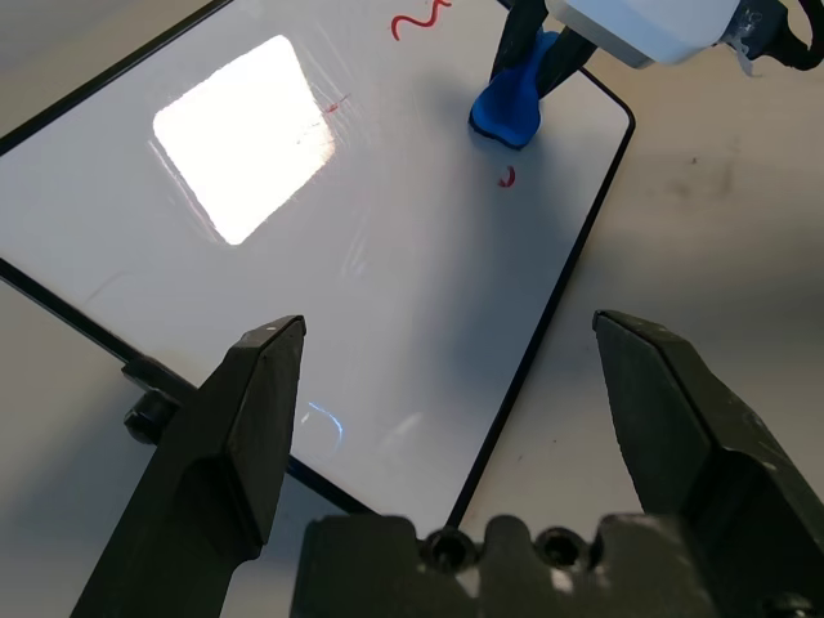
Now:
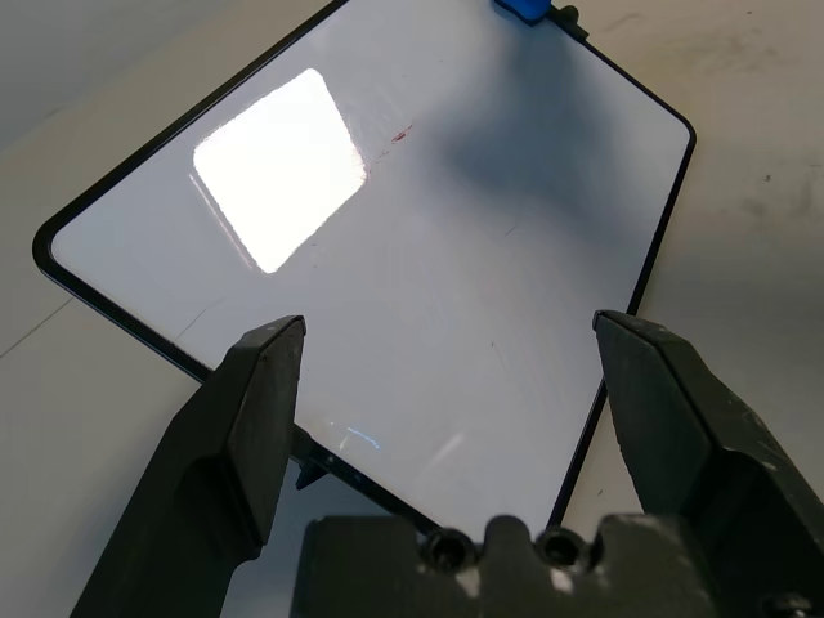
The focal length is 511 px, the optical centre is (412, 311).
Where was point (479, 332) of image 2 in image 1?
[414, 306]
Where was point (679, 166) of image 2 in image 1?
[615, 149]
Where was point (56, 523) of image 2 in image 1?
out of view
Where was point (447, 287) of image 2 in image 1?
[383, 261]
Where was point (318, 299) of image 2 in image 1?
[251, 271]
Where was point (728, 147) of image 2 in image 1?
[661, 132]
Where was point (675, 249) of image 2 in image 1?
[607, 228]
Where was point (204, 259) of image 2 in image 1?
[130, 228]
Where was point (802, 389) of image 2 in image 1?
[713, 360]
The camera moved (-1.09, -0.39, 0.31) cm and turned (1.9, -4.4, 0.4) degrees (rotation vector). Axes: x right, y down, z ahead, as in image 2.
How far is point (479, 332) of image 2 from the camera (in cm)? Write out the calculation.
In image 1: (414, 306)
Lens distortion: small
Without the rotation = (414, 306) rotated by (-1.9, 4.4, -0.4) degrees = (453, 323)
Parallax in x = 453 - 479 = -26 px
Pixels from centre = 453 - 412 = 41 px
Depth = (focal length * move right - pixels from centre * move ahead) / parallax = (511 * (-1.09) - 41 * 0.31) / (-26) = (-556.99 - 12.71) / (-26) = -569.7 / (-26) = 21.9 cm
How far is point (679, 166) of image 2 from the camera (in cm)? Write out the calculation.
In image 1: (615, 149)
Lens distortion: small
Without the rotation = (615, 149) rotated by (-1.9, 4.4, -0.4) degrees = (658, 161)
Parallax in x = 658 - 679 = -21 px
Pixels from centre = 658 - 412 = 246 px
Depth = (focal length * move right - pixels from centre * move ahead) / parallax = (511 * (-1.09) - 246 * 0.31) / (-21) = (-556.99 - 76.26) / (-21) = -633.25 / (-21) = 30.2 cm
